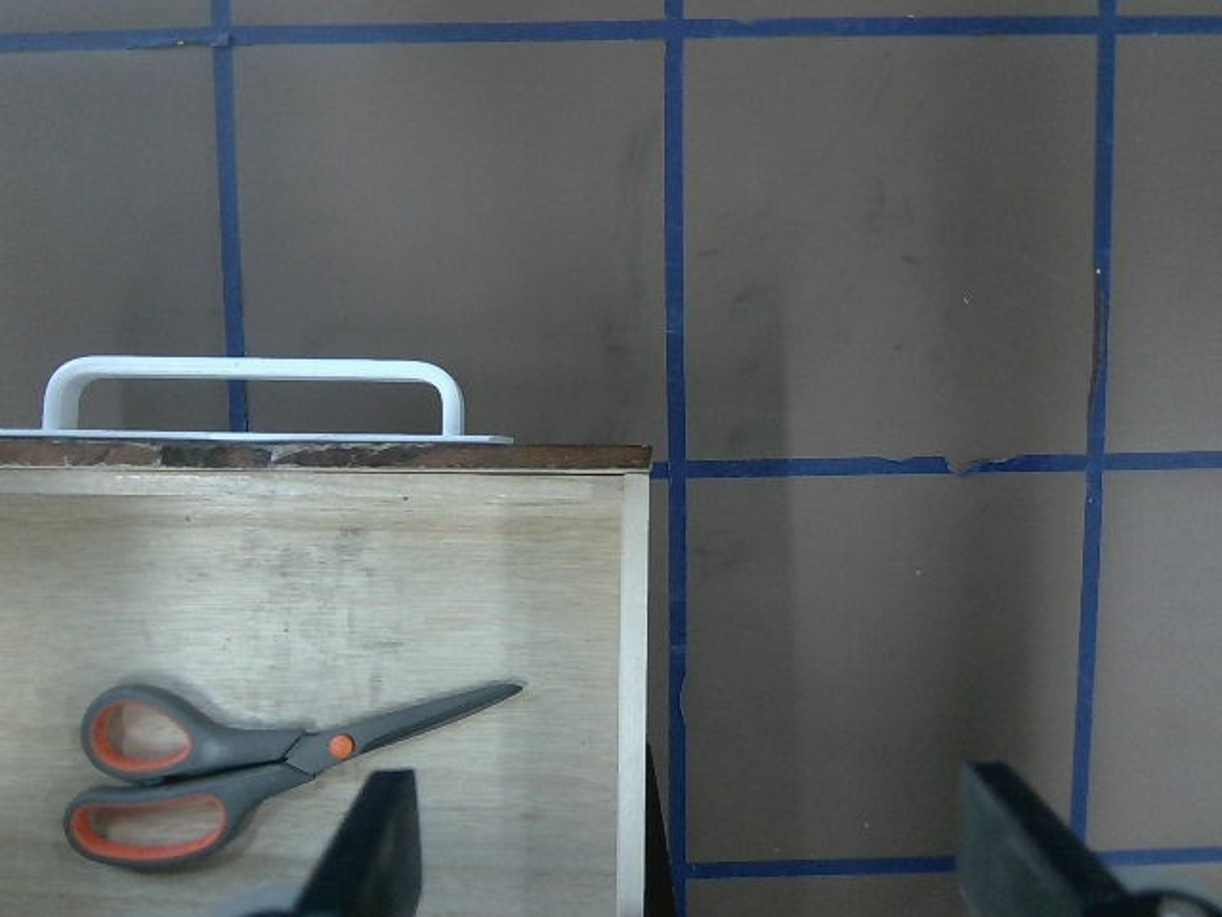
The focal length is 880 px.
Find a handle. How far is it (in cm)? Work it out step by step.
Location: (159, 826)
Endpoints: (184, 782), (194, 857)
Size in the image = √((194 - 184)² + (857 - 782)²) = 76 px
Real size ≈ 3.3 cm
Distance = focal length × real size / size in the image = 880 × 3.3 / 76 = 38.2 cm
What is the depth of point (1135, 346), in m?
0.501
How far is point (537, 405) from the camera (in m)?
0.498
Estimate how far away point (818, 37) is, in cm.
48.1
